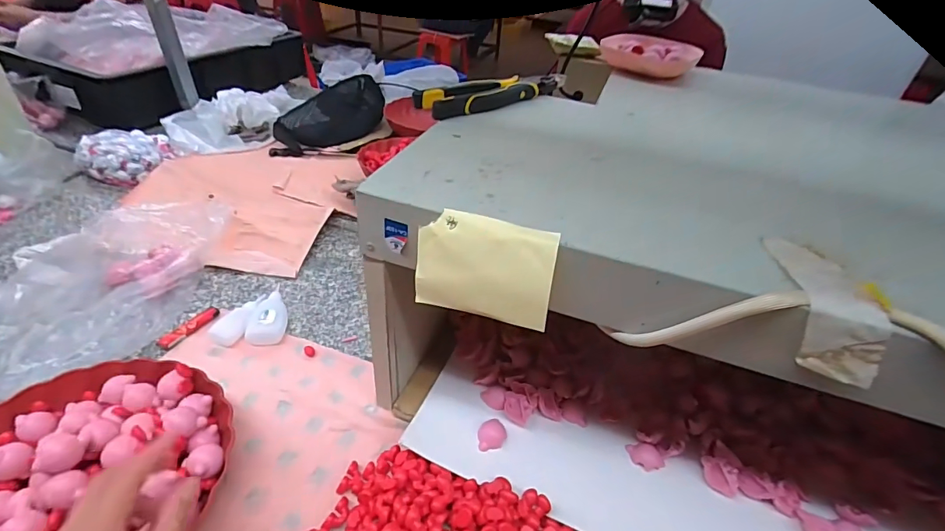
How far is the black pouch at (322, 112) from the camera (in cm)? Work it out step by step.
Opposite edges: (273, 138), (384, 96)
True span parallel to the image plane ≈ 28.4 cm
Span in the image = √((384 - 273)² + (138 - 96)²) = 119 px
Focal length ≈ 450 px
Distance = focal length · true span / span in the image = 450 · 28.4 / 119 = 107.4 cm
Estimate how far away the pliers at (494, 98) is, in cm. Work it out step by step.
Opposite edges: (415, 108), (558, 81)
True span parallel to the image plane ≈ 16.2 cm
Span in the image = √((558 - 415)² + (108 - 81)²) = 146 px
Distance = focal length · true span / span in the image = 450 · 16.2 / 146 = 49.9 cm
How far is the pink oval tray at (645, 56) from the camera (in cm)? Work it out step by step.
Opposite edges: (599, 45), (696, 65)
True span parallel to the image plane ≈ 15.2 cm
Span in the image = √((696 - 599)² + (65 - 45)²) = 99 px
Distance = focal length · true span / span in the image = 450 · 15.2 / 99 = 69.1 cm
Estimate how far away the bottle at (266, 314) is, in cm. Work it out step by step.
Opposite edges: (278, 289), (256, 345)
True span parallel to the image plane ≈ 8.1 cm
Span in the image = √((278 - 256)² + (345 - 289)²) = 60 px
Distance = focal length · true span / span in the image = 450 · 8.1 / 60 = 60.8 cm
